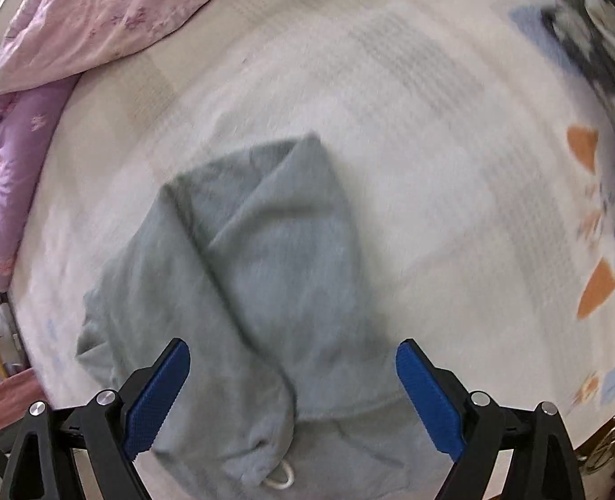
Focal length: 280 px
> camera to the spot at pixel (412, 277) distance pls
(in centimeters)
around 19.8 centimeters
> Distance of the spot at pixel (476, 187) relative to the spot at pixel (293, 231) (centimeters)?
around 14.8 centimeters
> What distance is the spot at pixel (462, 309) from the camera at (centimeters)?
around 19.3 centimeters
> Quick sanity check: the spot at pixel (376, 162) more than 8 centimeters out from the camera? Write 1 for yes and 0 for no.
1
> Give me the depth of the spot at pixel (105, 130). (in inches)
around 10.7 inches
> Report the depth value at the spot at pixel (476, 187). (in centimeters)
around 18.0 centimeters
